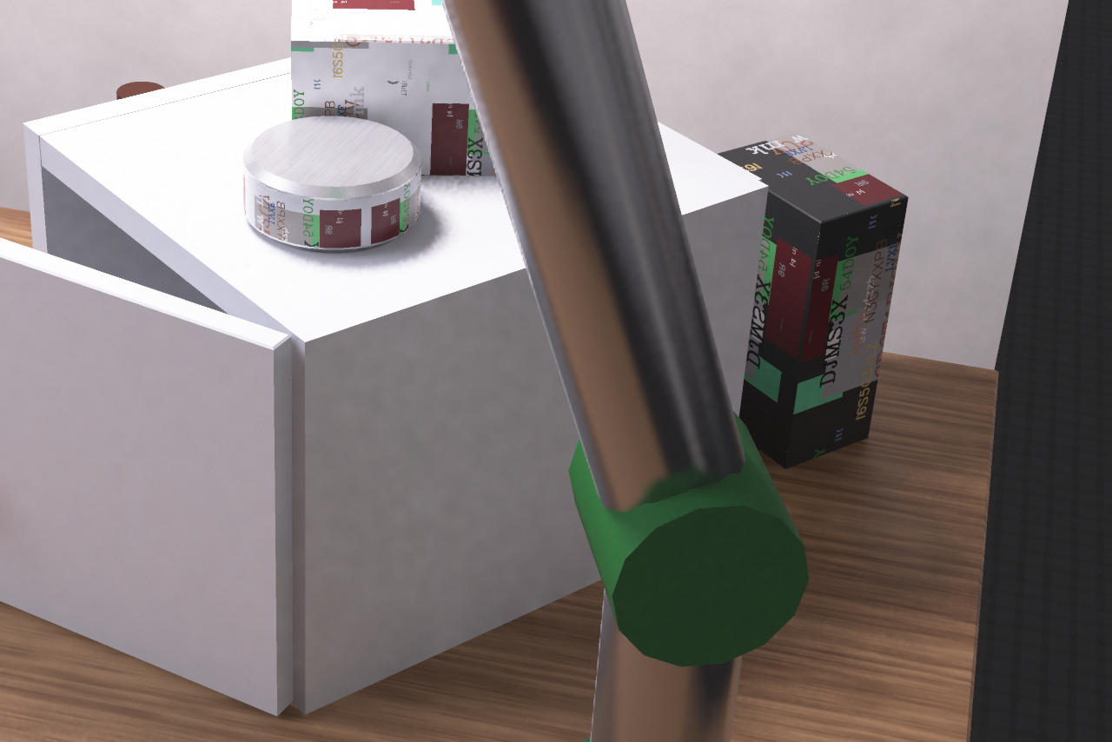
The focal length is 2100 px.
**The can located at (332, 184) is less than 62 cm from camera, true?**
No

**In this image, is pixel (609, 599) over 200 cm away from the camera?**
No

**Please tell me whether pixel (236, 637) or the box located at (817, 298) is farther from the camera.**
The box located at (817, 298)

**Could you estimate how far pixel (566, 651) is from the camera?**
108.1 cm

**Pixel (269, 208) is less than 50 cm from camera, true?**
No

**Say the depth of pixel (896, 348).**
162.0 cm

